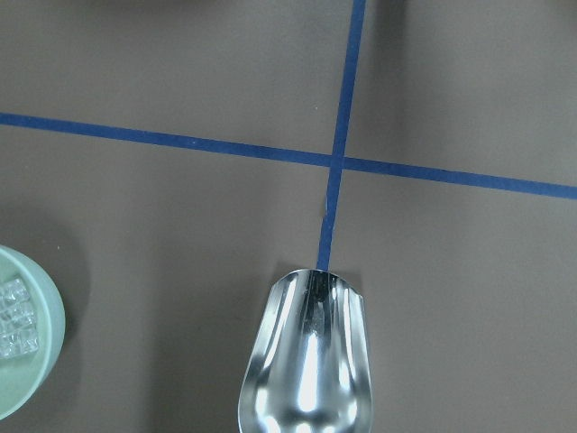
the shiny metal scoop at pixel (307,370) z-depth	0.313 m
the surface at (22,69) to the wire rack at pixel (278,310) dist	Not in frame
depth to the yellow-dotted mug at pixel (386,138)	Yellow-dotted mug not found
